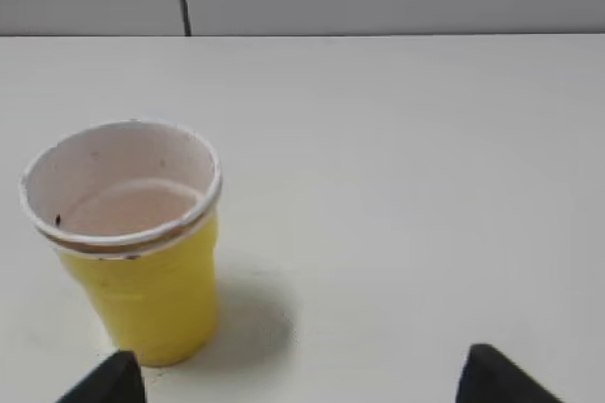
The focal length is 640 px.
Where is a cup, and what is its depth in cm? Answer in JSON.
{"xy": [123, 194], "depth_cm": 26.9}
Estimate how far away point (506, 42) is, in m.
0.459
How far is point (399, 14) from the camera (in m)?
0.461
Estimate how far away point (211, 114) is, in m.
0.405
